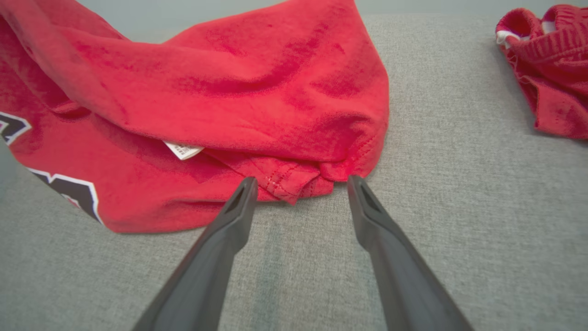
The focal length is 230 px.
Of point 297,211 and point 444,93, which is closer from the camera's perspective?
point 297,211

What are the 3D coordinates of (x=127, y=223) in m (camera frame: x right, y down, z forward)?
(-0.100, 0.036, 0.135)

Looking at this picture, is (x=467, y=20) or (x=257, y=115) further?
(x=467, y=20)

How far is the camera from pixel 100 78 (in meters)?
0.14

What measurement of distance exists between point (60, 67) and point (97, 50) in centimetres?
2.4

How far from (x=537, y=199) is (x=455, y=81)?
107 millimetres

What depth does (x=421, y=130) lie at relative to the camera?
0.491 ft

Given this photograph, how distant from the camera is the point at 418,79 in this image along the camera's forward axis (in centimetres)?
18.4

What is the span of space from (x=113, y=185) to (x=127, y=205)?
0.065 ft

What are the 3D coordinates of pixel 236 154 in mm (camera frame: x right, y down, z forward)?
(-33, -6, 132)

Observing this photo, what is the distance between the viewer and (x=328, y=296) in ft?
0.35

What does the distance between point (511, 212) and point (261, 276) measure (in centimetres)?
13.3

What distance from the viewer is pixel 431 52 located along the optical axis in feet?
0.69

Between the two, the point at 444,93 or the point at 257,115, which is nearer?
the point at 257,115

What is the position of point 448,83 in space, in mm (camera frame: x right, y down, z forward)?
(123, -64, 175)

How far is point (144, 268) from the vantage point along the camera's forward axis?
5.18 inches

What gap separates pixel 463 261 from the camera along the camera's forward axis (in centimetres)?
10.4

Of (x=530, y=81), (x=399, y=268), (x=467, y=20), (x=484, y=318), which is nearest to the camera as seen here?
(x=399, y=268)

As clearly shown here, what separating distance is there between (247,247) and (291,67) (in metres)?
0.11

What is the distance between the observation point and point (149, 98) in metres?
0.14

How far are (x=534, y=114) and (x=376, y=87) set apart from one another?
0.11 m

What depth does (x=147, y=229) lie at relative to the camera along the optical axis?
0.14m

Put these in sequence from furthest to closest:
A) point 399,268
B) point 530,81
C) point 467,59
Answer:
point 467,59, point 530,81, point 399,268
